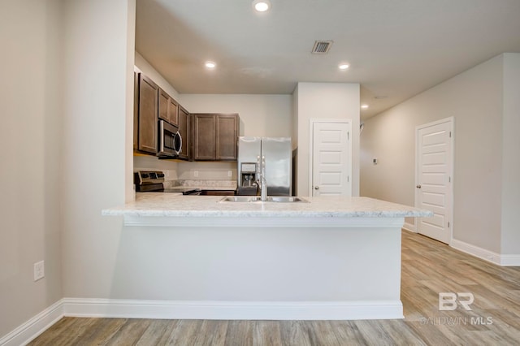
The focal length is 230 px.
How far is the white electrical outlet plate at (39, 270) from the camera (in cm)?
165.1
